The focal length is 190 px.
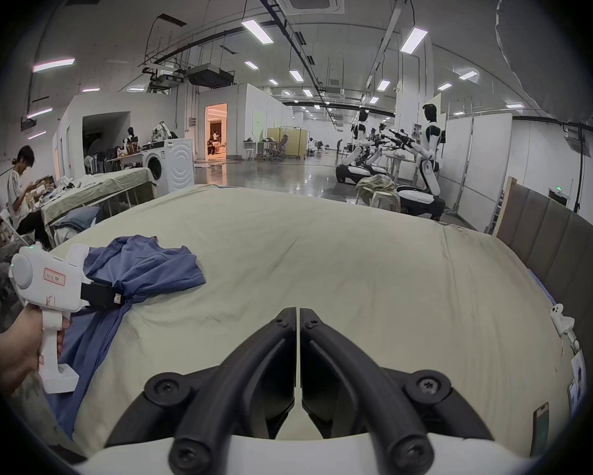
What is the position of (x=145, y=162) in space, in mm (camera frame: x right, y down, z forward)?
(-2185, -1062, 1959)

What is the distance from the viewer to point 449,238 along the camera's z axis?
63.0 centimetres

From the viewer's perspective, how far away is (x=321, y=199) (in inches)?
36.70

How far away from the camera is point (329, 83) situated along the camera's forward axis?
6300 millimetres

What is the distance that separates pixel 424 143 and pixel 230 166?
5237 mm

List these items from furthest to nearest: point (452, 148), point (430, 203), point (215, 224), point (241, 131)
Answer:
point (241, 131) > point (452, 148) > point (430, 203) > point (215, 224)

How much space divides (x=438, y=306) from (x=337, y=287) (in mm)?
231

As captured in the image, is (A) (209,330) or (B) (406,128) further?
(B) (406,128)

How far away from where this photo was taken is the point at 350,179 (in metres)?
3.665

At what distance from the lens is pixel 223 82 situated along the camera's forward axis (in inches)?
197.85

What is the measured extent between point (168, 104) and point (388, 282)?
337.87 inches

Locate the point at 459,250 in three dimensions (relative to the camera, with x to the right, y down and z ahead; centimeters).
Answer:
(61.5, 5.6, 53.1)

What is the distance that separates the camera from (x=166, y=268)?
32.5 cm

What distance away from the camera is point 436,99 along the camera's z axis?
2.100m

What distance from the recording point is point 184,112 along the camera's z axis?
5.241 metres

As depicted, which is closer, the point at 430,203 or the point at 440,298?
the point at 440,298

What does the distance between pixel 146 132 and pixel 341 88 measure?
8054 mm

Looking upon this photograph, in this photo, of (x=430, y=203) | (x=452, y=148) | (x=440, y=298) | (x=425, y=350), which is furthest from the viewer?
(x=452, y=148)

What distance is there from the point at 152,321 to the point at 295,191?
299.4 centimetres

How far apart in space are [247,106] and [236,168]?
3.017 m

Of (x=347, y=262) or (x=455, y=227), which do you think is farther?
(x=455, y=227)

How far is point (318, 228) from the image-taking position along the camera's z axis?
60.4 centimetres

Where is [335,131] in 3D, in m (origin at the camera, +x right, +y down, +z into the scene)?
(1.569, -4.233, 6.603)
